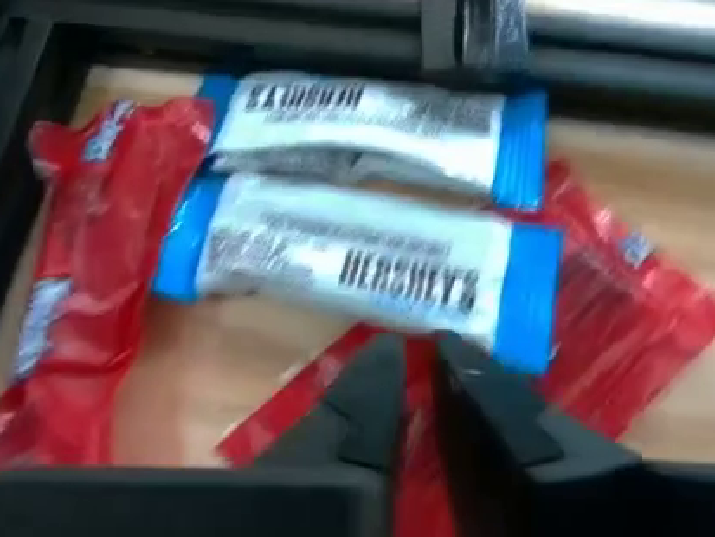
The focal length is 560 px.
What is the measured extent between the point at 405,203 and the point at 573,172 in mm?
49

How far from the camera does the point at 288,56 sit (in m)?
0.149

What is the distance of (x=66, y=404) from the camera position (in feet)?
0.393

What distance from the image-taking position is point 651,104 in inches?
5.70

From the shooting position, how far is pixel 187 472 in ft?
0.124

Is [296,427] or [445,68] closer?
[296,427]

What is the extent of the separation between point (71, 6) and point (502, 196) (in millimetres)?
129

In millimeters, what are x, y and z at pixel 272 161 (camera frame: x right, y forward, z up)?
(-21, 139, 26)

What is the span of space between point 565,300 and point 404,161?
0.050 m

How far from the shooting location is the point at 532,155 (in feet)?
0.437

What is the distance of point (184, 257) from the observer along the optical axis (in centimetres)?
13.2

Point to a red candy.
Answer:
(305, 404)

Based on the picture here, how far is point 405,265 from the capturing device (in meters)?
0.127

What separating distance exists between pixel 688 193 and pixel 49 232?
16.1 centimetres

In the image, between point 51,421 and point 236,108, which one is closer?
point 51,421

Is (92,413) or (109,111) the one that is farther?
(109,111)

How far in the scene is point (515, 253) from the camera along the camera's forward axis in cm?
12.7

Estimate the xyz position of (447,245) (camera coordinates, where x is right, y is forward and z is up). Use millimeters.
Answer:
(21, 128, 5)
